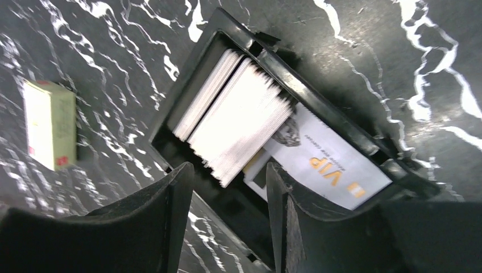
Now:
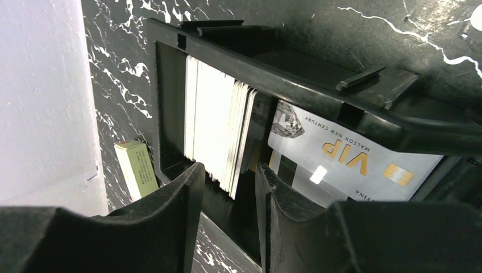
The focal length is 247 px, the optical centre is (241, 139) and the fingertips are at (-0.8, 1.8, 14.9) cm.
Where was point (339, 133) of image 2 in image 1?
[328, 153]
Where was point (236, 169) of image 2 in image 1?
[238, 163]
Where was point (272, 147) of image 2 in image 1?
[264, 148]
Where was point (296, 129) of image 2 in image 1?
[293, 141]
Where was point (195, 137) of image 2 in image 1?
[200, 124]
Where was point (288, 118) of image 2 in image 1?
[290, 131]
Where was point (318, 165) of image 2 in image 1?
[301, 171]
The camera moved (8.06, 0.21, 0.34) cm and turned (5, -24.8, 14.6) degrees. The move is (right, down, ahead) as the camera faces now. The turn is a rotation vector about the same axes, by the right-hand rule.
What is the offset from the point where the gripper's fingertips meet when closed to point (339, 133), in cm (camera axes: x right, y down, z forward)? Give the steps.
In image 1: (328, 153)
Lens distortion: small
With the camera's turn undone = (328, 153) rotated by (-5, 24.8, -14.6) degrees = (485, 136)
Shift in x = 485 − 339 = 146 px
Pixels from centre = 485 − 241 = 244 px
Depth = (focal length × move right − pixels from centre × move ahead) / shift = (247 × 8.06 − 244 × 0.34) / 146 = (1990.82 − 82.96) / 146 = 1907.86 / 146 = 13.1 cm
Right of the camera = (x − centre x) × depth / focal length = (339 − 241) × 13.1 / 247 = 5.2 cm
Down from the camera = (y − centre y) × depth / focal length = (133 − 139) × 13.1 / 247 = -0.3 cm
From the fingertips = (right, down, depth) − fingertips = (5.2, -0.3, 13.1) − (-0.8, 1.8, 14.9) = (6.0, -2.1, -1.8) cm
Would the fingertips close on that exact spot? no
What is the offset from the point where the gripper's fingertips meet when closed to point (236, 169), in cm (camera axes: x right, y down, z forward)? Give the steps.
In image 1: (238, 163)
Lens distortion: small
With the camera's turn undone = (238, 163) rotated by (-5, 24.8, -14.6) degrees = (361, 174)
Shift in x = 361 − 236 = 125 px
Pixels from centre = 361 − 241 = 120 px
Depth = (focal length × move right − pixels from centre × move ahead) / shift = (247 × 8.06 − 120 × 0.34) / 125 = (1990.82 − 40.8) / 125 = 1950.02 / 125 = 15.6 cm
Right of the camera = (x − centre x) × depth / focal length = (236 − 241) × 15.6 / 247 = -0.3 cm
Down from the camera = (y − centre y) × depth / focal length = (169 − 139) × 15.6 / 247 = 1.9 cm
From the fingertips = (right, down, depth) − fingertips = (-0.3, 1.9, 15.6) − (-0.8, 1.8, 14.9) = (0.5, 0.1, 0.7) cm
Would the fingertips close on that exact spot? yes
